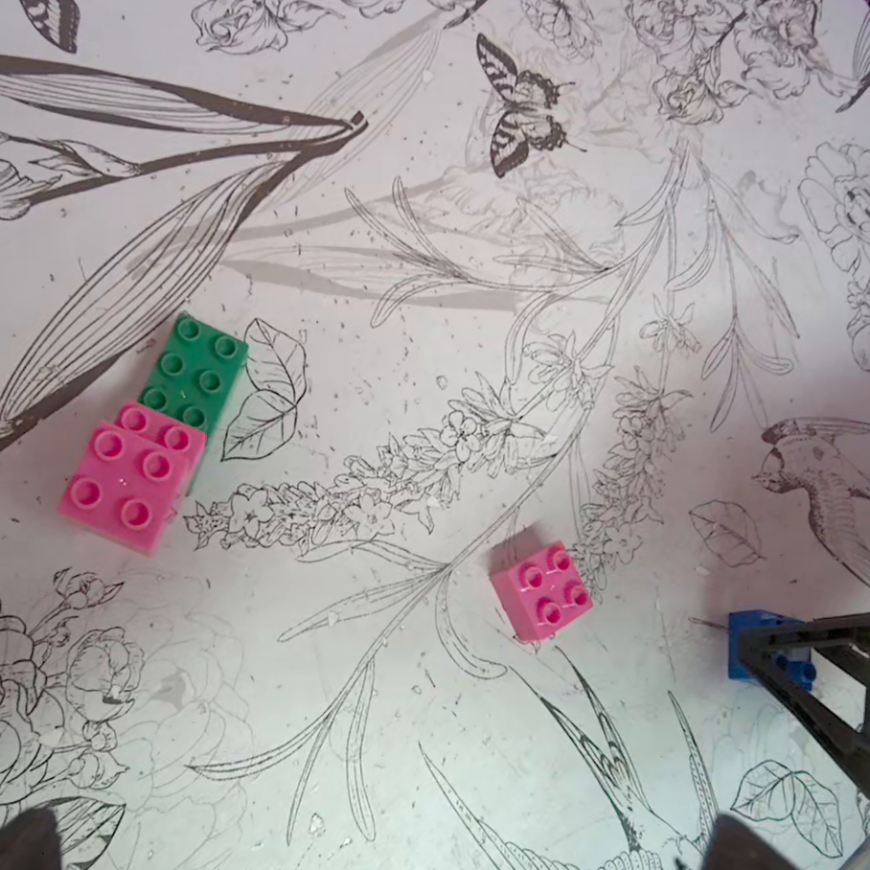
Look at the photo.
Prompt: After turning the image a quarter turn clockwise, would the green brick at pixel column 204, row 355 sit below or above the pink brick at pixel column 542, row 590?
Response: above

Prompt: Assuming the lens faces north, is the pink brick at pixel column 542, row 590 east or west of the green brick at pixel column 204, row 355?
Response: east

